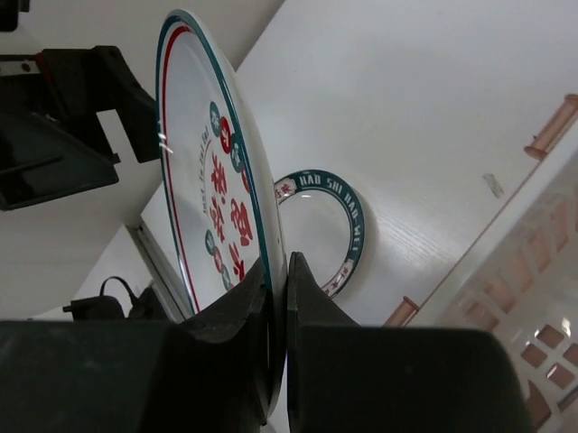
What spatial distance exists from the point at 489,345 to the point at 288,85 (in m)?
0.627

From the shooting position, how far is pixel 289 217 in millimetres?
513

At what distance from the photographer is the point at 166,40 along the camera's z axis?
18.6cm

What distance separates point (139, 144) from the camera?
30.3 centimetres

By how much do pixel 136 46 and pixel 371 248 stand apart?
0.532 m

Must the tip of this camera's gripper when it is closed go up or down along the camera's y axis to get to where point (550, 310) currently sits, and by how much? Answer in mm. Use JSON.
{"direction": "down", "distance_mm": 66}

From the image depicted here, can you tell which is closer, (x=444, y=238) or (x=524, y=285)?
(x=524, y=285)

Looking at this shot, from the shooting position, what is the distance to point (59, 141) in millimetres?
209

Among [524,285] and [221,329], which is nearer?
[221,329]

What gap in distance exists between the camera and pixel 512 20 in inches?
16.57

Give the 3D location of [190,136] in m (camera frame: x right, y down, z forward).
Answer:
(-0.066, -0.048, 0.218)

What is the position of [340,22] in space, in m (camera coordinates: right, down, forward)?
(0.072, -0.322, 0.591)

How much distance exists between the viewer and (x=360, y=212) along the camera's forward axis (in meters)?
0.433

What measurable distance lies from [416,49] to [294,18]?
28.2 centimetres

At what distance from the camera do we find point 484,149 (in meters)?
0.392

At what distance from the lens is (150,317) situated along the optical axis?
615mm

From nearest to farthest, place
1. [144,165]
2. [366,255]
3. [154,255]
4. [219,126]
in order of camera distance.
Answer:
1. [219,126]
2. [366,255]
3. [154,255]
4. [144,165]

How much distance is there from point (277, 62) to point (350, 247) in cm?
40.0

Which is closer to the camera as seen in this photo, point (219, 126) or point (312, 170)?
point (219, 126)

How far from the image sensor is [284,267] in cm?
11.6

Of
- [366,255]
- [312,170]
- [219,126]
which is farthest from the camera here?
[312,170]

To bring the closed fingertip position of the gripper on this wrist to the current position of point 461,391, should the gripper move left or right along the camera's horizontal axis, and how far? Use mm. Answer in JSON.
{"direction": "right", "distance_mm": 20}

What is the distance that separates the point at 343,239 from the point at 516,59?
0.949 feet

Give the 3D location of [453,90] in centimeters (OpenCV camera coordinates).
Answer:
(19.4, -15.2, 43.4)

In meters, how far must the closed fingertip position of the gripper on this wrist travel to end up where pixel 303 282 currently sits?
0.045

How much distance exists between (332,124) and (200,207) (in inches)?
13.34

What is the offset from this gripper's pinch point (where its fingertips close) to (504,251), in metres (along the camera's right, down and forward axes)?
(0.136, 0.004, 0.072)
